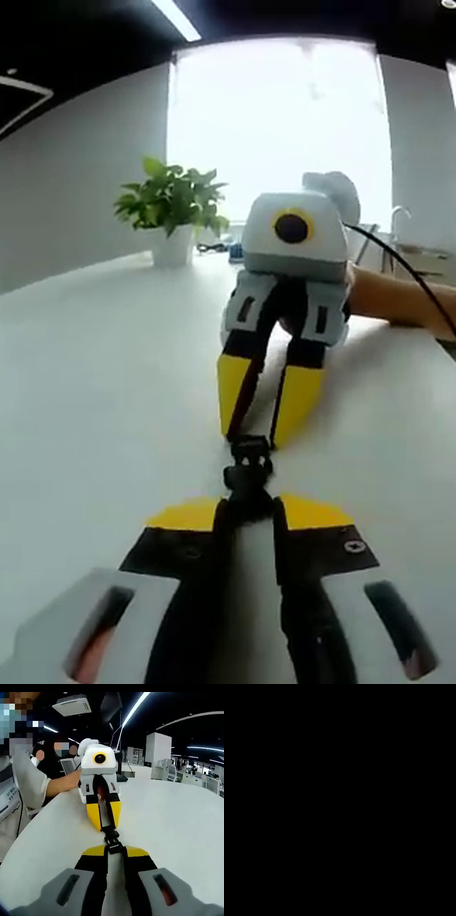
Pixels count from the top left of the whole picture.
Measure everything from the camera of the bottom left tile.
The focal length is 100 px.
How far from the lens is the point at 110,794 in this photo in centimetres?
19.4

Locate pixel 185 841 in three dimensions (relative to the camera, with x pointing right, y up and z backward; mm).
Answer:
(137, -71, -139)

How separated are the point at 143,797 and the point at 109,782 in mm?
170

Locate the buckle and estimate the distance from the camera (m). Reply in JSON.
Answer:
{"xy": [111, 842], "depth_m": 0.137}

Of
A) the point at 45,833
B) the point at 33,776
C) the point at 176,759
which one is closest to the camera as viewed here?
the point at 45,833

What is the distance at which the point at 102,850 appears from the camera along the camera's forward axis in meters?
0.10

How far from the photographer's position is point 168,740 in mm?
3637

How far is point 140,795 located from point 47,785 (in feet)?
1.20

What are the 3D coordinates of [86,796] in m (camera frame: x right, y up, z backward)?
(-0.048, 0.014, -0.182)

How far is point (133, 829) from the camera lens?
6.95 inches

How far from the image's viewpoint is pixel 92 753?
166mm

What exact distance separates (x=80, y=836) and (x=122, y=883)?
10.0cm

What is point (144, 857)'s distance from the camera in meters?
0.09

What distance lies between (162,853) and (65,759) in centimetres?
148.9

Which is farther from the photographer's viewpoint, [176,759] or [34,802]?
[176,759]

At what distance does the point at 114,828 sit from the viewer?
17.0cm

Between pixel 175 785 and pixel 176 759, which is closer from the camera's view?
pixel 175 785

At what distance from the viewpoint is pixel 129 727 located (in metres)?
3.88
